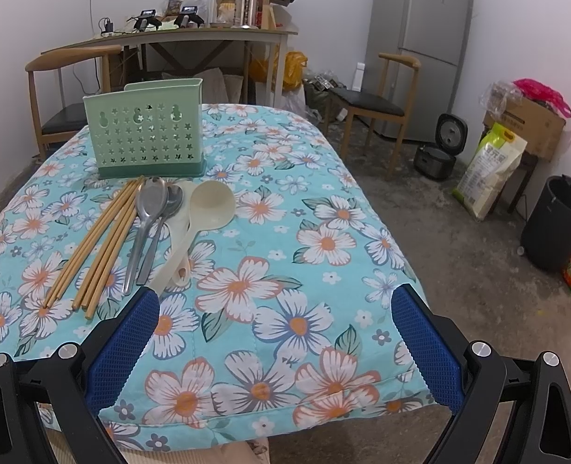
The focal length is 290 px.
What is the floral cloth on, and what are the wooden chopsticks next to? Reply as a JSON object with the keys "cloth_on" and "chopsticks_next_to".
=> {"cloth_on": "table", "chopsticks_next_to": "spoons"}
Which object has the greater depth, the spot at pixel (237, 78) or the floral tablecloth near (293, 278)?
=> I'd go with the spot at pixel (237, 78).
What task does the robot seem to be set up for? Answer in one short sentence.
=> It seems to be set up to sort the utensils, perhaps by putting them into the green holder.
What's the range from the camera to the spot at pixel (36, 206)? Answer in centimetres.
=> Roughly 30.5 cm.
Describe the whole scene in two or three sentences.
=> A table with a blue floral cloth stands in a room with a bare grey floor, and it holds chopsticks, spoons and a green perforated holder. Behind it are wooden chairs, another table with various items on it and a tall grey cabinet or fridge. Black and blue gripper parts reach in at the bottom of the view.
